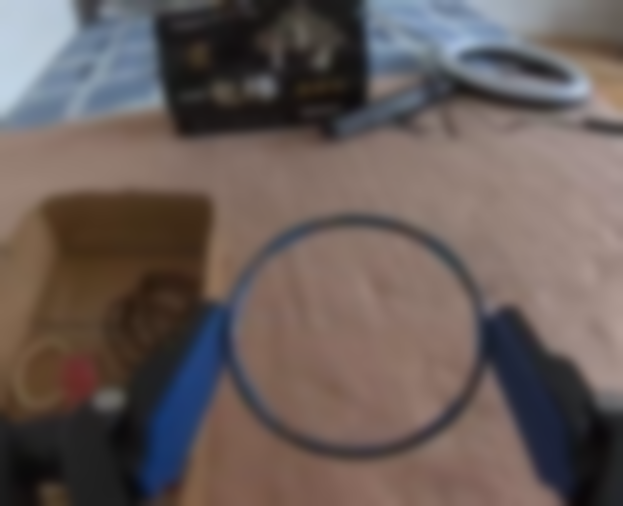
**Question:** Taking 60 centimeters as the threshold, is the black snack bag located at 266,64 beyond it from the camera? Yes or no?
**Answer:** No

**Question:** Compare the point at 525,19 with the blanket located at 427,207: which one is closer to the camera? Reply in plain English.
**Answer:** Weighing the point at 525,19 against the blanket located at 427,207 for camera distance, the nearer is the blanket located at 427,207.

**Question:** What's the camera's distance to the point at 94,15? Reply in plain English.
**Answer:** The point at 94,15 appears at a camera distance of 107.7 centimeters.

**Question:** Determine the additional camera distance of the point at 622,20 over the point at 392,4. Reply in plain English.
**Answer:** Subtracting the depth of the point at 392,4 from that of the point at 622,20 gives 66.2 centimeters.

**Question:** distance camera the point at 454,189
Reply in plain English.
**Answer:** The point at 454,189 sits 43.3 centimeters from the camera.

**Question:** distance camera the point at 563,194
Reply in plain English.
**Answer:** The point at 563,194 lies at roughly 41.7 centimeters from the camera.

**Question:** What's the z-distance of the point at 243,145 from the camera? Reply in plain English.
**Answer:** The distance between the camera and the point at 243,145 comes out to 49.9 centimeters.

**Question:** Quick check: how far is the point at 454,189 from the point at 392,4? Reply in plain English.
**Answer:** As the crow flies, the point at 454,189 to the point at 392,4 is 78.8 centimeters.

